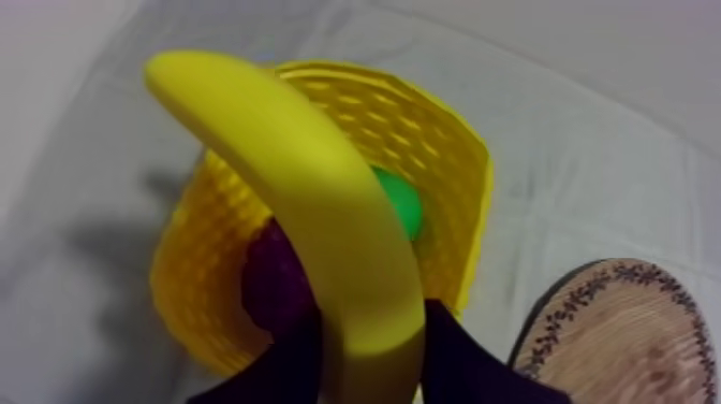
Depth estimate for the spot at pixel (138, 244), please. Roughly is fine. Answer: Roughly 36 centimetres.
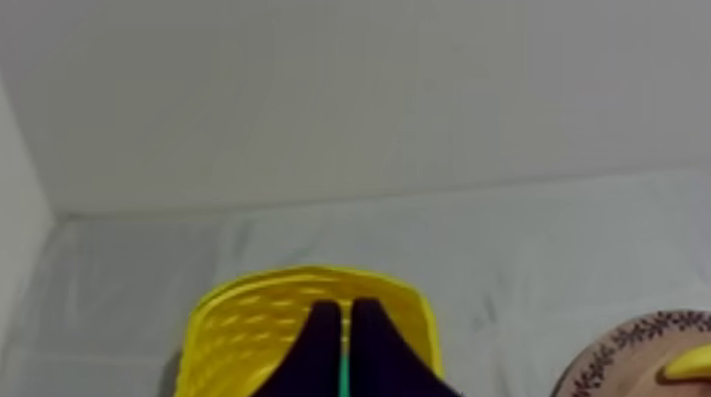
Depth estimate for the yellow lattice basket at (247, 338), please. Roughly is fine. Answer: Roughly 50 centimetres.
